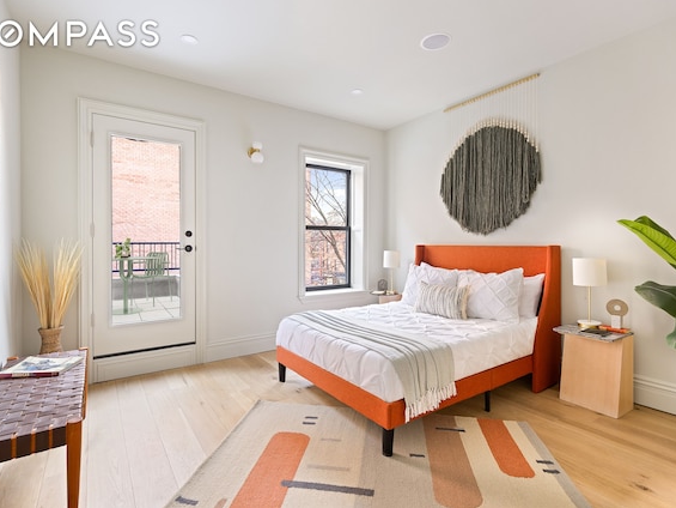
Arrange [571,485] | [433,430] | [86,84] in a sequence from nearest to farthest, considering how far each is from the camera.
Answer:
1. [571,485]
2. [433,430]
3. [86,84]

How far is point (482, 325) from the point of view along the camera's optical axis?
2892mm

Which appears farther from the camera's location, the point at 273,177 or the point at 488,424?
the point at 273,177

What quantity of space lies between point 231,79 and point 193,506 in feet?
11.1

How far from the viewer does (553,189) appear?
3.31 m

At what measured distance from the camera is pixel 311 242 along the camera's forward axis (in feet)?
15.3

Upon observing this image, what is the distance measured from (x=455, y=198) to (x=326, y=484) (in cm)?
320

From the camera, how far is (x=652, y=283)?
8.00 ft

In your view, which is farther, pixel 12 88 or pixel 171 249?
pixel 171 249

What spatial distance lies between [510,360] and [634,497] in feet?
3.56

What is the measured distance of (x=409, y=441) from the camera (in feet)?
7.18

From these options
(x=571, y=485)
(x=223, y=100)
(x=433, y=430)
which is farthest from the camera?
(x=223, y=100)

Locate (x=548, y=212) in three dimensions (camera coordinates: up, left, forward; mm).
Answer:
(378, -1920, 3340)

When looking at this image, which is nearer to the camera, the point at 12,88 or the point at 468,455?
the point at 468,455

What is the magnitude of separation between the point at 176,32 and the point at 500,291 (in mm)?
3334

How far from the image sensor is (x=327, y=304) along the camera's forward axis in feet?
14.9

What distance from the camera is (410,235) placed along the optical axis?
4.66 m

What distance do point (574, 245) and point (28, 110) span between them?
4604 millimetres

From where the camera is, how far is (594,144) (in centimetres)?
303

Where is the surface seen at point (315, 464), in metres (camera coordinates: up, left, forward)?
(-1.14, 0.13, 1.94)

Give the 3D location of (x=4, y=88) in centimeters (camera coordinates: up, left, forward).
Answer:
(104, 209, 217)

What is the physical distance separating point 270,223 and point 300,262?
60cm

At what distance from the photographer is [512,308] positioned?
308 cm
